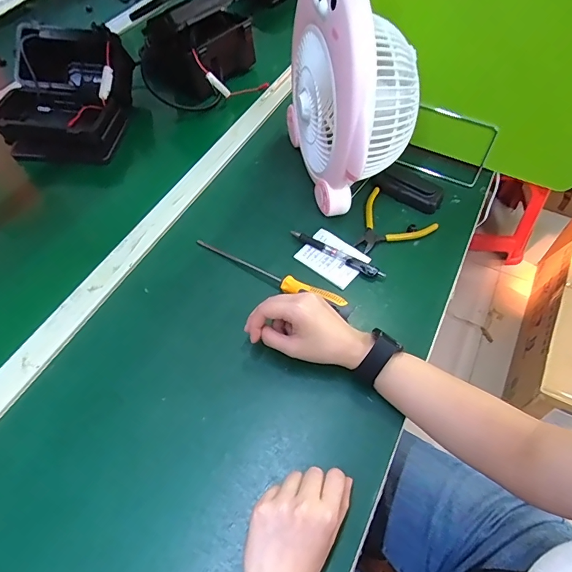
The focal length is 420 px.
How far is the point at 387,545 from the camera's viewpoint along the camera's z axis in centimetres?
54.5

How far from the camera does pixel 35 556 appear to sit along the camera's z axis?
15.58 inches

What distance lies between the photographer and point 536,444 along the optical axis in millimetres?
382

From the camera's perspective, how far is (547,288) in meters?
1.114

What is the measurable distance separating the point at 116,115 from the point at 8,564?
630 mm

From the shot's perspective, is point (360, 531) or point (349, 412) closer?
point (360, 531)

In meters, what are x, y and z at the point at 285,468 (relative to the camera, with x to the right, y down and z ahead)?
(0.000, 0.190, 0.429)

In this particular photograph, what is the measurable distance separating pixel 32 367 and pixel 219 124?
22.05 inches

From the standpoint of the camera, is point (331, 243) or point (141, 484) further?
point (331, 243)

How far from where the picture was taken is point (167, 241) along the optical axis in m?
0.607

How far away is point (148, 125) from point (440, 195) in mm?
591

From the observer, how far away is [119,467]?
0.437 meters

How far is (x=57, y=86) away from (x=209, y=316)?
0.513 metres

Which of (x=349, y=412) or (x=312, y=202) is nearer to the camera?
(x=349, y=412)

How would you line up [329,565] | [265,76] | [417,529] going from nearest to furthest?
1. [329,565]
2. [417,529]
3. [265,76]

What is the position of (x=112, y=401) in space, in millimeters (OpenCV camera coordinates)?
(-194, 130, 476)

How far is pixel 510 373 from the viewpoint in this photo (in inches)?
45.22

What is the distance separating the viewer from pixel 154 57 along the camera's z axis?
804mm

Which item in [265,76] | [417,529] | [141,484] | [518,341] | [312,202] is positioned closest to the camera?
[141,484]

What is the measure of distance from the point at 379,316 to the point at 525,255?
1047 mm

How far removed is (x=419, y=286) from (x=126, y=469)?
418 millimetres

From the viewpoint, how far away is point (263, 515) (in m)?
0.353

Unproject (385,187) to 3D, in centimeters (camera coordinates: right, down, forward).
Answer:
(15.1, -14.8, 63.3)
